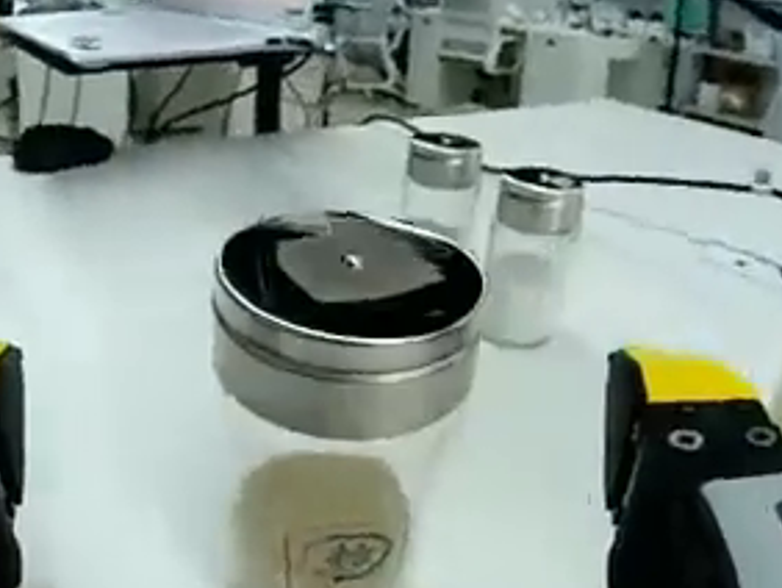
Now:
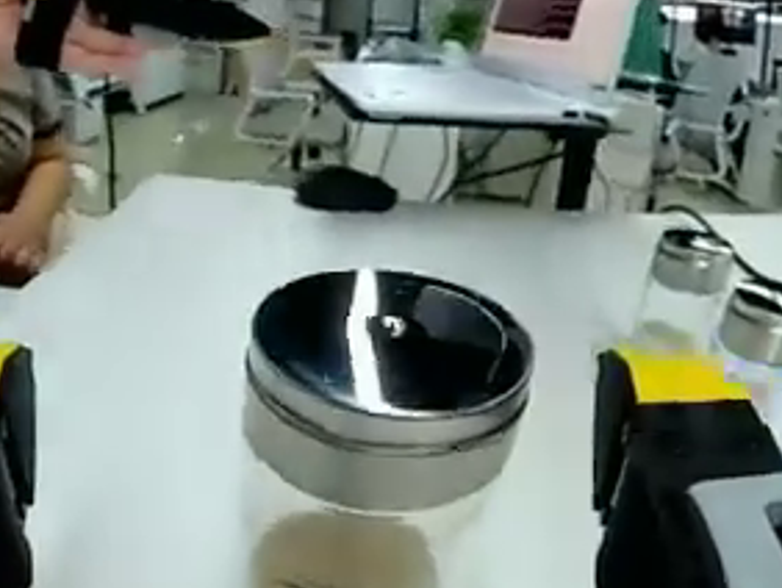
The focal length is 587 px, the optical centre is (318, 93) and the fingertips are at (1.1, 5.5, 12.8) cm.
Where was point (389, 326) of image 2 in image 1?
[349, 262]
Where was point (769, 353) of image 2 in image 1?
[551, 224]
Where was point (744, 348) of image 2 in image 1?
[524, 224]
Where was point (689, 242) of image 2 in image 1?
[438, 145]
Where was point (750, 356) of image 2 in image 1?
[531, 230]
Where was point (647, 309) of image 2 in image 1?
[409, 206]
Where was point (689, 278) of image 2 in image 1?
[445, 176]
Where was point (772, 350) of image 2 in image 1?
[554, 222]
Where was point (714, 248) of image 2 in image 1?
[463, 147]
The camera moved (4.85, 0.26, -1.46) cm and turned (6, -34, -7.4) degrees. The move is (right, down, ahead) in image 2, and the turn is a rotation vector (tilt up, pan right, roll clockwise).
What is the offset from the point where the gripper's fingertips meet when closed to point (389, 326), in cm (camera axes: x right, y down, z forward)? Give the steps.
Same point in image 1: (349, 262)
Lens distortion: small
Corrected for the turn = (349, 262) rotated by (-6, 34, 7.4) degrees = (733, 414)
Parallax in x = 733 - 389 = 344 px
Pixels from centre = 733 - 318 = 415 px
Depth = (focal length * move right - pixels from centre * move ahead) / parallax = (587 * 4.85 - 415 * (-1.46)) / 344 = (2846.95 - (-605.9)) / 344 = 3452.85 / 344 = 10.0 cm
Right of the camera ~ 1.3 cm
Down from the camera ~ 4.3 cm
From the fingertips = (right, down, depth) - fingertips = (1.3, 4.3, 10.0) - (1.1, 5.5, 12.8) = (0.2, -1.2, -2.8) cm
Is that point where the fingertips would close? maybe
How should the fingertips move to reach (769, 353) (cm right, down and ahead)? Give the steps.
Same point in image 1: (551, 224)
Lens distortion: too large to triangulate
Depth ~ 16.5 cm
Right of the camera ~ 18.0 cm
Down from the camera ~ 10.4 cm
From the fingertips = (right, down, depth) - fingertips = (18.0, 10.4, 16.5) - (1.1, 5.5, 12.8) = (16.9, 4.9, 3.7) cm
Is that point where the fingertips would close? no
